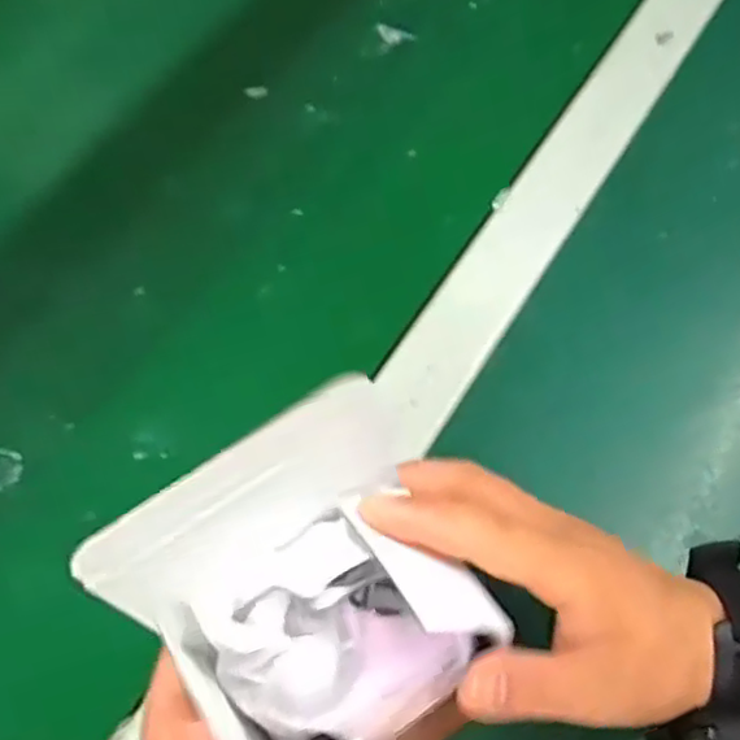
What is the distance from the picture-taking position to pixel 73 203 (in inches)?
18.95

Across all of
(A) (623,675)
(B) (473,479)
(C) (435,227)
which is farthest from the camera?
(C) (435,227)

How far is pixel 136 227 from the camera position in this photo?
0.47m

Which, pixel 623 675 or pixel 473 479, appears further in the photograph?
pixel 473 479

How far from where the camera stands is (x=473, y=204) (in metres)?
0.45

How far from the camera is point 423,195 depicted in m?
0.46

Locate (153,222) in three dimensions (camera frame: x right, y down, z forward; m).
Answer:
(-0.114, -0.078, 0.471)

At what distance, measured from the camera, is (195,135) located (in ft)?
1.64

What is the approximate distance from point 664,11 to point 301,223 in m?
0.28

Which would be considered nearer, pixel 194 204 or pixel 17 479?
pixel 17 479

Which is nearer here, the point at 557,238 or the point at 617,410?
the point at 557,238

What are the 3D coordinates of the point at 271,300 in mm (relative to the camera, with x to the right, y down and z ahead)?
(-49, -35, 446)

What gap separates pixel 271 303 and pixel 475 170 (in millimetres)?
139

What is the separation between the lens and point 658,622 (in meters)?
0.24

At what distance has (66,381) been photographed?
429 mm

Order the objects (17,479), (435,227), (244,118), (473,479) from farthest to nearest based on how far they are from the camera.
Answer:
(244,118) → (435,227) → (17,479) → (473,479)

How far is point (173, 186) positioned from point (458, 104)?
0.17m

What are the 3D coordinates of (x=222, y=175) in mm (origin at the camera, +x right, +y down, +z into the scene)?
(-79, -107, 482)

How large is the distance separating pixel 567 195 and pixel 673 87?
0.358 feet

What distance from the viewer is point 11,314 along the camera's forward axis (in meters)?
0.45

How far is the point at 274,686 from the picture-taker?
0.24 meters

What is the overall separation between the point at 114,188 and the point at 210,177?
0.05 metres

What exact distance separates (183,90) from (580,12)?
25.6 cm
